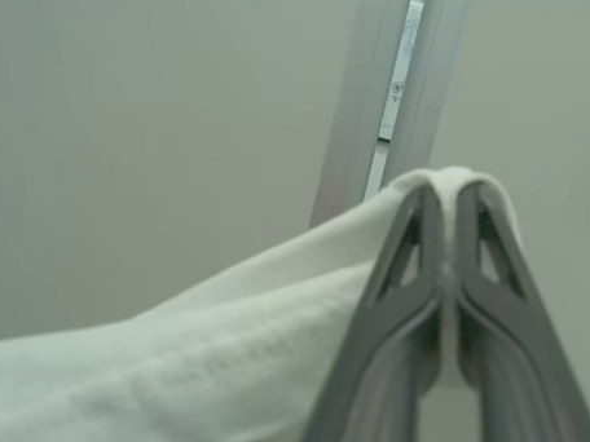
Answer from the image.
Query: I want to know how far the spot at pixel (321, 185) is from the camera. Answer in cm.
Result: 52.3 centimeters.
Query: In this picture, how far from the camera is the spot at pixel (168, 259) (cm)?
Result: 54.7 centimeters.
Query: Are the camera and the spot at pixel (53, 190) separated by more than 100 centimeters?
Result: No.
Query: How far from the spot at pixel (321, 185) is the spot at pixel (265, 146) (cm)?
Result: 5.5 centimeters.
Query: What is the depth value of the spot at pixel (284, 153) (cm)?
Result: 52.5 centimeters.
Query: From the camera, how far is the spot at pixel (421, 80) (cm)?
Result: 50.7 centimeters.
